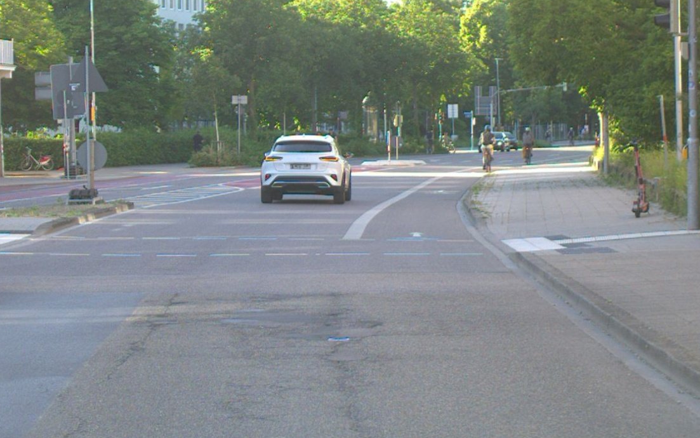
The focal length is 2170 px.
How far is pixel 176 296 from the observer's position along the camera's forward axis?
20.1 meters

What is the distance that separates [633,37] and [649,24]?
170 centimetres

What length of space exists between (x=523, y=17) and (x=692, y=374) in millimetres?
39185

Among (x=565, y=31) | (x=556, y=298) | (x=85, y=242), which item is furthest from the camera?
(x=565, y=31)

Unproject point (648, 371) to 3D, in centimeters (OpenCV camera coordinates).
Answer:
(194, 99, 1430)

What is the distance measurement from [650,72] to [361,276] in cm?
3107

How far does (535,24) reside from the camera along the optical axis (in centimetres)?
5240

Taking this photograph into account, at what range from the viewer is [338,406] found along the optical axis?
1230 centimetres

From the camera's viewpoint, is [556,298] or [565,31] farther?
[565,31]

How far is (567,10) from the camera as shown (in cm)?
5211

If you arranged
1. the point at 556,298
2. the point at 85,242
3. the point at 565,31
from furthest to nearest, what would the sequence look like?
the point at 565,31 > the point at 85,242 > the point at 556,298

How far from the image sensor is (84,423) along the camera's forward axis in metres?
11.4

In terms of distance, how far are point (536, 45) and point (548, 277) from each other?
3133cm

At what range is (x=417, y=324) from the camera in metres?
17.4

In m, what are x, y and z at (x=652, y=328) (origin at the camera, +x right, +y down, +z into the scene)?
(2.17, 0.78, 15.77)

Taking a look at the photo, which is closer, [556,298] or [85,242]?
[556,298]

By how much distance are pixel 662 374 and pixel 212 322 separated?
14.9 ft

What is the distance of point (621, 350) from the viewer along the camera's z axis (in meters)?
15.6

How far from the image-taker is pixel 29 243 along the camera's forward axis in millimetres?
28571

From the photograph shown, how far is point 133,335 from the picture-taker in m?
16.4

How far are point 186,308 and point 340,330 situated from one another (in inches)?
92.6

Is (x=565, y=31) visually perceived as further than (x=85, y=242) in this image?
Yes

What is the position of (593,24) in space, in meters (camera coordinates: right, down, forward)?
(5.84, -4.65, 52.44)
